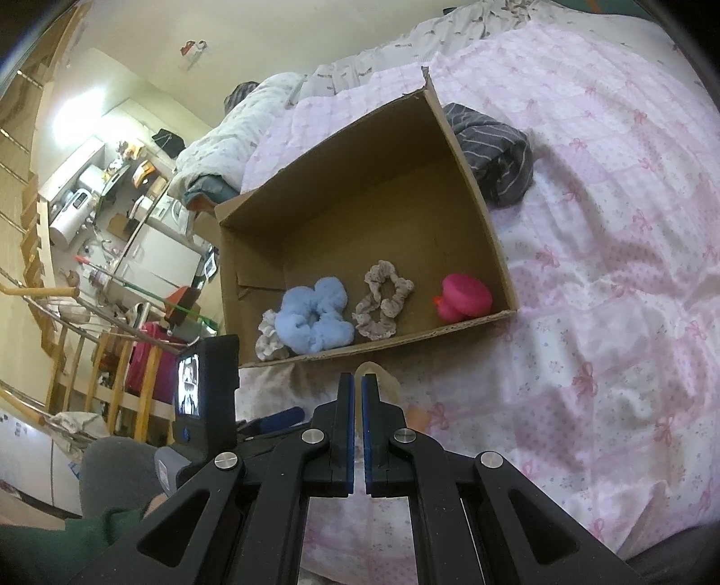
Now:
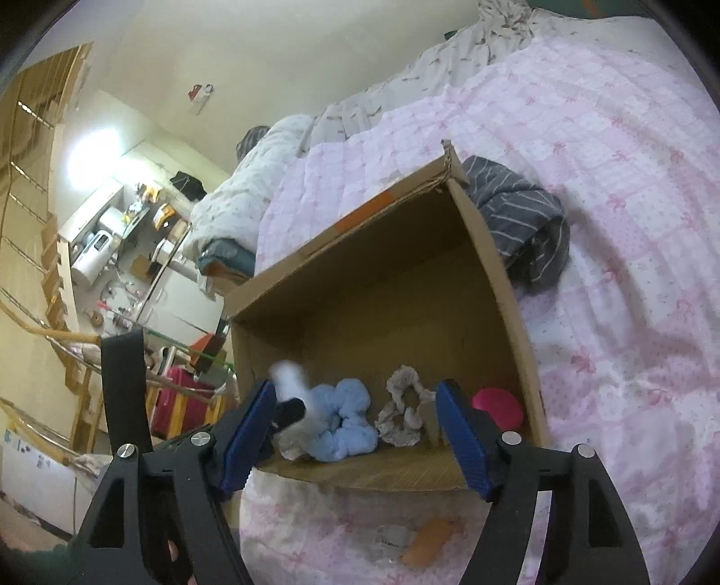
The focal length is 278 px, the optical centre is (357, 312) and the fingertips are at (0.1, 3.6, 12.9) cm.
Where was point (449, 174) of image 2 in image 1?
[426, 87]
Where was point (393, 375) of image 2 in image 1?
[371, 270]
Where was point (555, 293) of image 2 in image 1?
[520, 205]
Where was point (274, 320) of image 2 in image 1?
[258, 226]
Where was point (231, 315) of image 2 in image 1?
[219, 224]
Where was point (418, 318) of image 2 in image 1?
[395, 221]
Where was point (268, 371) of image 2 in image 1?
[250, 275]
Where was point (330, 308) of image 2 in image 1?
[312, 218]
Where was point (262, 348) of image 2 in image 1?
[246, 252]
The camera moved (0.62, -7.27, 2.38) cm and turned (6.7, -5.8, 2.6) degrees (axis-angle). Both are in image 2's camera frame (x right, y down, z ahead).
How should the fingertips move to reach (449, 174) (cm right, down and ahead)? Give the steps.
Match in image 1: (426, 87)
Lens distortion: too large to triangulate
Depth ≈ 14.5 cm
Right of the camera ≈ 5.5 cm
Down from the camera ≈ -8.2 cm
Offset = (right, down, depth) - fingertips = (5.5, -8.2, 14.5) - (0.1, 3.6, 12.9) = (5.4, -11.8, 1.6) cm
Between the fingers? no
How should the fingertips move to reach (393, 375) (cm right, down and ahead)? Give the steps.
Match in image 1: (371, 270)
Lens distortion: small
With the camera's turn undone = (371, 270) rotated by (-6.7, 5.8, -2.6) degrees = (398, 301)
Disparity in y = 301 - 375 = -74 px
Pixels from centre = 301 - 312 = -11 px
Depth = (focal length × move down - pixels from centre × move ahead) / disparity = (278 × (-7.27) - (-11) × 2.38) / (-74) = (-2021.06 - (-26.18)) / (-74) = -1994.88 / (-74) = 27.0 cm
Right of the camera ≈ 3.6 cm
Down from the camera ≈ 6.3 cm
Offset = (right, down, depth) - fingertips = (3.6, 6.3, 27.0) - (0.1, 3.6, 12.9) = (3.5, 2.7, 14.1) cm
Between the fingers? no
